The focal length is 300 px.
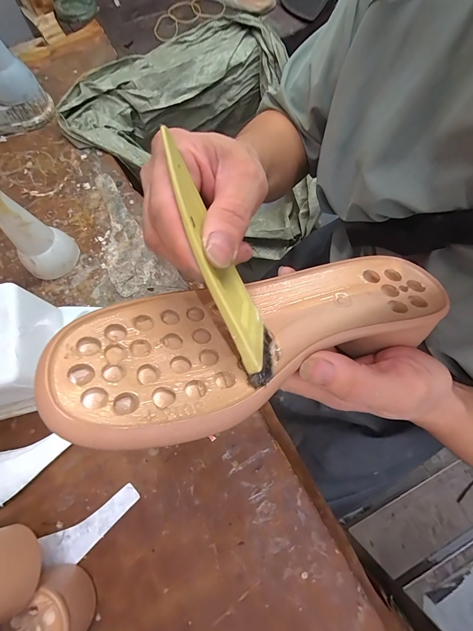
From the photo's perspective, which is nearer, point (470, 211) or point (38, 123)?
point (470, 211)

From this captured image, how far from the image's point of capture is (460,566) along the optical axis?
498 mm

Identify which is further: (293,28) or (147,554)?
(293,28)

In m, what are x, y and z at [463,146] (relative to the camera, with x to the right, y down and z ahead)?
(0.149, -0.111, 0.200)

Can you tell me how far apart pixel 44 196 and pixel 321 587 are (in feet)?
2.007

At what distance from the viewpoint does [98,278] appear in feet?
1.370

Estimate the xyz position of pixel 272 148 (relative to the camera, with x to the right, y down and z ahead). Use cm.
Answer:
(3.4, -15.7, 28.5)

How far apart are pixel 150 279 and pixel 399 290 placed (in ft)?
1.024

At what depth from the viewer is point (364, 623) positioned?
0.290m

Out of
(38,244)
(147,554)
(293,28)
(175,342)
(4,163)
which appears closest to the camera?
(175,342)

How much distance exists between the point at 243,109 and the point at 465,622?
3.321 ft

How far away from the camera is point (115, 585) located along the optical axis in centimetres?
30.2

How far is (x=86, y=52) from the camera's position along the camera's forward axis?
0.576 m

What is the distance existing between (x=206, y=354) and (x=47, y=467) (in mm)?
287

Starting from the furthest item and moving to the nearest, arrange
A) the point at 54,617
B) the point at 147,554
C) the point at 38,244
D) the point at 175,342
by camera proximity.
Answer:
the point at 38,244, the point at 147,554, the point at 54,617, the point at 175,342

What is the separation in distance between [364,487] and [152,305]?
1.375ft

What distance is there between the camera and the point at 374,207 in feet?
0.862

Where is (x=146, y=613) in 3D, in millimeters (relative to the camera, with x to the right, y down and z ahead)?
(-87, 289, 296)

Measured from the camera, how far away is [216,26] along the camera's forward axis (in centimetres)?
58.2

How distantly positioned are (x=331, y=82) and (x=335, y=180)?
8.6 cm

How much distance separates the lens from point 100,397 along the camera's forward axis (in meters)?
0.148

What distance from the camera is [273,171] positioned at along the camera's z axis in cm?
28.3

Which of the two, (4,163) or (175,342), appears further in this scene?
(4,163)
